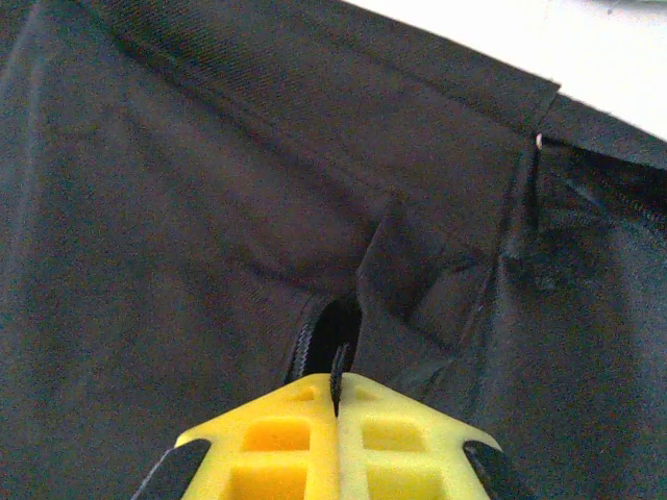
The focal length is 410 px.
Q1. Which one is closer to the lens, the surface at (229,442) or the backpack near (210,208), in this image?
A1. The surface at (229,442).

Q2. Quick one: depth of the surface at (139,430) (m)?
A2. 0.169 m.

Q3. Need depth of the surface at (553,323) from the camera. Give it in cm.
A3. 17.1 cm.

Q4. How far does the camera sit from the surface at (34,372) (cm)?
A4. 17.5 cm.

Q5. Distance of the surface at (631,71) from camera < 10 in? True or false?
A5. True.

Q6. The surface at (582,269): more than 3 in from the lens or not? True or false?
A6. True.

